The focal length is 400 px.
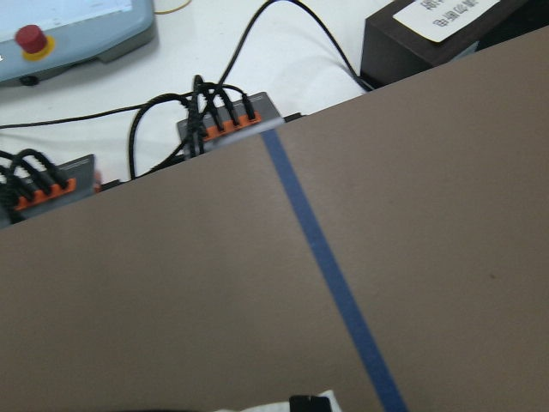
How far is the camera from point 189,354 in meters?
0.202

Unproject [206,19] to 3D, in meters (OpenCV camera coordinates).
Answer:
(-0.083, -0.221, 0.473)

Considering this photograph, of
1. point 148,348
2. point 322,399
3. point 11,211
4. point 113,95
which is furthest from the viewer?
point 113,95

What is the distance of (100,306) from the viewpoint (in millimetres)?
218

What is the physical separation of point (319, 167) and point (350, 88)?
0.631 ft

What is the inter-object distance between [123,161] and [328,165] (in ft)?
0.769

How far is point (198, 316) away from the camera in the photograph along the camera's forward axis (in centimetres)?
21.1

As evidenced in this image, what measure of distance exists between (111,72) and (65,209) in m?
0.256

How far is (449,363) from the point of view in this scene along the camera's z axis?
18.9 cm

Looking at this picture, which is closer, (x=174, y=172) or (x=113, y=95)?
(x=174, y=172)

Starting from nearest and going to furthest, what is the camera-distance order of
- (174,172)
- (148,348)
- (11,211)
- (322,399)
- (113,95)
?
(322,399) → (148,348) → (174,172) → (11,211) → (113,95)

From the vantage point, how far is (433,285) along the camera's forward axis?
20.6 centimetres

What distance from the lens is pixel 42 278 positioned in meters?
0.229

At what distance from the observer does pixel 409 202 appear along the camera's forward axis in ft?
0.751

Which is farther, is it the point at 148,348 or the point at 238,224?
the point at 238,224

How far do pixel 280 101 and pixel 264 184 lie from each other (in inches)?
7.41

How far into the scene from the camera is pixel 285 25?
17.98 inches

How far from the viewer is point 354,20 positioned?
44.9 centimetres

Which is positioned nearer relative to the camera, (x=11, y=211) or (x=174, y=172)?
(x=174, y=172)

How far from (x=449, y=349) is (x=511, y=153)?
0.125 meters

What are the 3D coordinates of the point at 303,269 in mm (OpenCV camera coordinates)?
(15, 35, 217)

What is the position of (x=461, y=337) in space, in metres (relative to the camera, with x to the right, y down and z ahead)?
(0.091, 0.065, 0.194)

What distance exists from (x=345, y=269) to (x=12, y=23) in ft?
1.580
